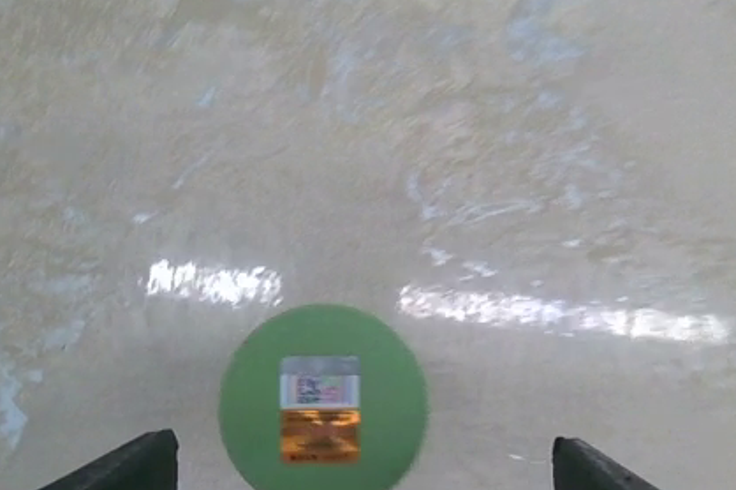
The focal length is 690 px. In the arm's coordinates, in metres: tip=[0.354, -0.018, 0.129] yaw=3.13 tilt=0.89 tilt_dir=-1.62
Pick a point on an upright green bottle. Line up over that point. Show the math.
Upright green bottle: pixel (323, 409)
Going straight down, the gripper lands at: (362, 443)
Offset right in the image ≈ -0.008 m
Offset up in the image ≈ 0.008 m
Image right, in the arm's axes = (cos(yaw), sin(yaw)) = (cos(3.13), sin(3.13)) = (-1.000, 0.012)
Image up, in the arm's axes = (-sin(yaw), cos(yaw)) = (-0.012, -1.000)
Move = offset right × image right + offset up × image up = -0.008 × (-1.000, 0.012) + 0.008 × (-0.012, -1.000) = (0.008, -0.008) m
New position = tip + move = (0.354, -0.018) + (0.008, -0.008) = (0.362, -0.026) m
Length of the move = √(0.008² + (-0.008)²) = 0.011 m
Already lined up (within 0.02 m)? 0.011 < 0.02, so yes
